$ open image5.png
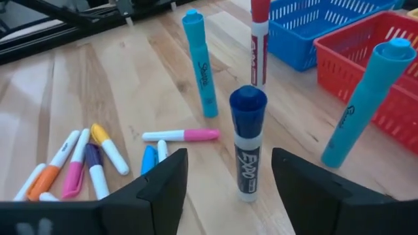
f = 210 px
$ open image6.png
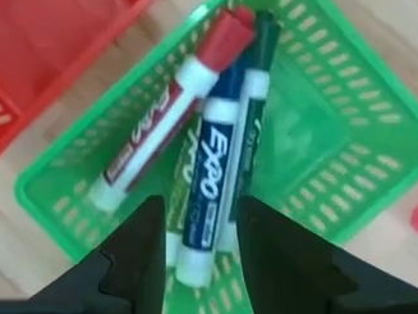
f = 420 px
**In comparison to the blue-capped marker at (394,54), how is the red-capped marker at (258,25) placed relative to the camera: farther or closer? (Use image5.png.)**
Farther.

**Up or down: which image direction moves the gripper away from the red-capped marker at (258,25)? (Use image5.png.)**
Down.

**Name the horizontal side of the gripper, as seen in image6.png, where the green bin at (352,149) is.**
Right.

